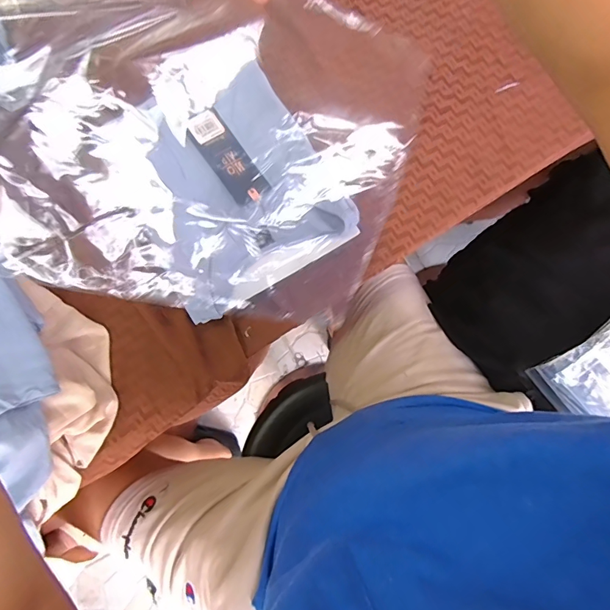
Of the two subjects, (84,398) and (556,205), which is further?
(556,205)

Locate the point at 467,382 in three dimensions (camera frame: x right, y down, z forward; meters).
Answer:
(0.207, 0.098, 0.539)

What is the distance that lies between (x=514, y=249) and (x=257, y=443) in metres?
0.448

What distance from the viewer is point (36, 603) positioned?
0.226 m

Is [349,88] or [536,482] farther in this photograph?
[349,88]

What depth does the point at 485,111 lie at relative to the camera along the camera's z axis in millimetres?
538

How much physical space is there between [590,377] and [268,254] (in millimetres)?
363

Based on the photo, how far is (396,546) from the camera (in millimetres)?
286

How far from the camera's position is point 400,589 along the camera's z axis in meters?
0.261

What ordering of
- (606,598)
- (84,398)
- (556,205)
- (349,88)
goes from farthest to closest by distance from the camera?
(556,205) > (349,88) > (84,398) > (606,598)

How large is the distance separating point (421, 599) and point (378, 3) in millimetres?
660

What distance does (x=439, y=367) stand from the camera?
1.773 ft

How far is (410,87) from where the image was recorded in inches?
21.33

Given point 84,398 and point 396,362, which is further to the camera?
point 396,362

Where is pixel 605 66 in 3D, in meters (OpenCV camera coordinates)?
(0.169, -0.134, 0.237)

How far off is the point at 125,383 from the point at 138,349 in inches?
1.57

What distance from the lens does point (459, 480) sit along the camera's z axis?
0.920 feet

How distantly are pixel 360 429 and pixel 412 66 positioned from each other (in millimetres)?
461

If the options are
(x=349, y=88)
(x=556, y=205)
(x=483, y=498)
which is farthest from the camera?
(x=556, y=205)

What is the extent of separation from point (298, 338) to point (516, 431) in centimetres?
87.8

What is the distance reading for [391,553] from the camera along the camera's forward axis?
0.283m

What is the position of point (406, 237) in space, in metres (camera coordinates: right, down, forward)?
(0.121, -0.081, 0.505)

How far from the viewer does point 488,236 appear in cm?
57.8
